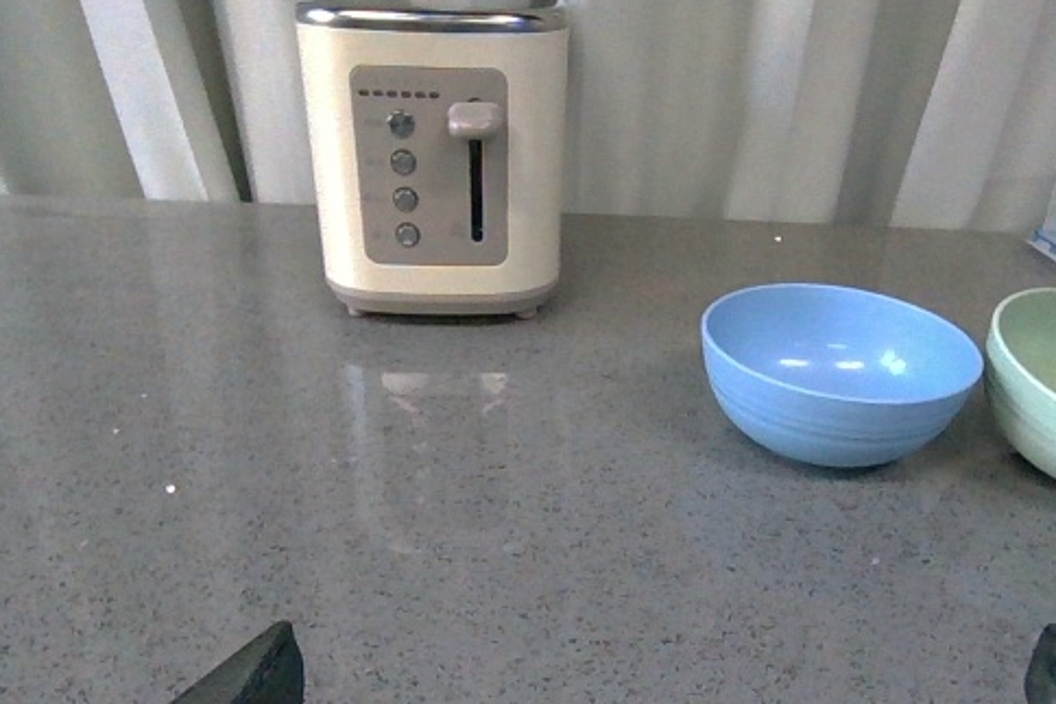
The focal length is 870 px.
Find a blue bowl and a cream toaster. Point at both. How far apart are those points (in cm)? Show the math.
Blue bowl: at (834, 373), depth: about 48.7 cm
Cream toaster: at (433, 73), depth: about 46.7 cm
Gap across the image: about 27.3 cm
Depth gap = 48.7 - 46.7 = 2.0 cm
Straight-line distance = sqrt(gap across the image^2 + depth gap^2) = sqrt(27.3^2 + 2.0^2) = 27.4 cm
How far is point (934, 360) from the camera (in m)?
0.45
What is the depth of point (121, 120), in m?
0.73
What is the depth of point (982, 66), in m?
0.71
